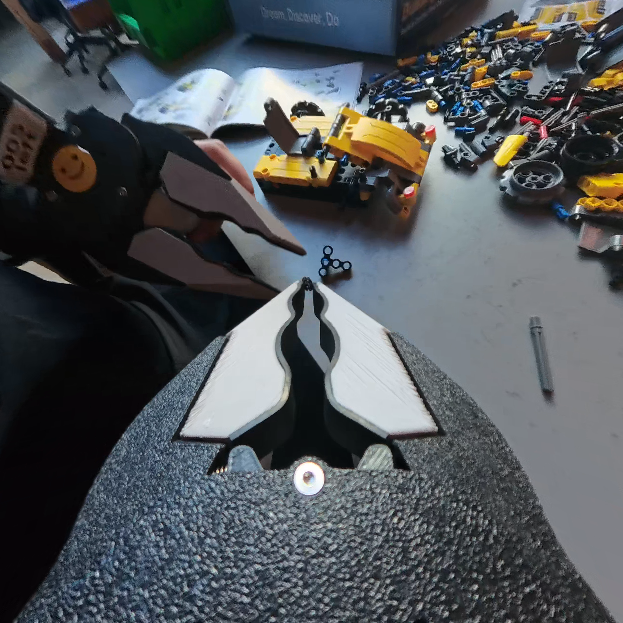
1. Say the depth of the black connector at (332, 262). (in mm)
196 mm
2. How much distance separates the camera from the surface at (67, 88), in mm?
2809 mm
3. From this vantage point, how far off is the surface at (607, 46), in mm?
234 mm
4. Give the depth of the surface at (317, 122) relative to the camera. (in mm)
235 mm
5. How much distance separates the camera from the surface at (90, 445), in mm?
195 mm
